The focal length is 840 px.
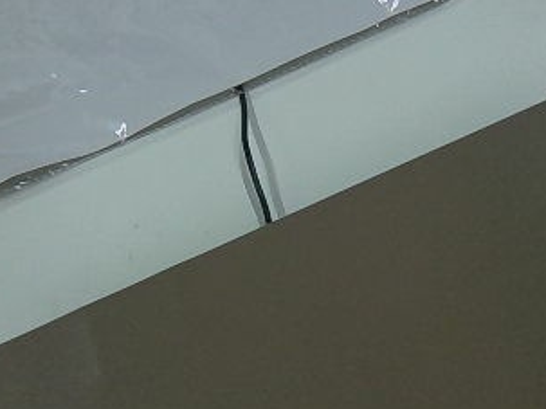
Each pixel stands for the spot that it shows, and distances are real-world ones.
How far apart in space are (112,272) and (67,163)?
0.091 metres

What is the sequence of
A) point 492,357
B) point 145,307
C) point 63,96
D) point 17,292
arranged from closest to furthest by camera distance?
point 492,357
point 145,307
point 17,292
point 63,96

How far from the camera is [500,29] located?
492 mm

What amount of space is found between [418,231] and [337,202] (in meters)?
0.037

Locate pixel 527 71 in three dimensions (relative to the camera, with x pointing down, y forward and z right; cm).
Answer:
(-7.6, 47.2, 14.4)

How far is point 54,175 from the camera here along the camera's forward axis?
1.761 feet

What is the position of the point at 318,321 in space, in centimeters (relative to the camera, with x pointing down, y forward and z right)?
(4.5, 31.9, 1.7)

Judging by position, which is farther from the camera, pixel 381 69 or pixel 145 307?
pixel 381 69

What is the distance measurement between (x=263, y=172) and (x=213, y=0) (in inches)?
5.64

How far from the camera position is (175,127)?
528 mm

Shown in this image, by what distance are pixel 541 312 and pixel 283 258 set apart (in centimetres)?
10.3

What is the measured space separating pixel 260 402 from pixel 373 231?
8.0cm

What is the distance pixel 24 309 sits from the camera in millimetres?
491

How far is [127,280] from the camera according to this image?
480 millimetres

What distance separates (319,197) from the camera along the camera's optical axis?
470 mm

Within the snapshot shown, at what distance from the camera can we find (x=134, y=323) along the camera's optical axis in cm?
34.4

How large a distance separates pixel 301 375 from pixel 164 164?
236mm

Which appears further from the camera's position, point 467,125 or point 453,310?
point 467,125

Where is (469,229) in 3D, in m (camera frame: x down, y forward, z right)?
(0.010, 0.317, 0.075)

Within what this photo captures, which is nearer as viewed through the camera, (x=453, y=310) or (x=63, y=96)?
(x=453, y=310)

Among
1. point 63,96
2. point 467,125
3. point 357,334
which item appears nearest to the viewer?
point 357,334

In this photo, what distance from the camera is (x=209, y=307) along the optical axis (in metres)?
0.336

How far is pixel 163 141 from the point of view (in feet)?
1.723
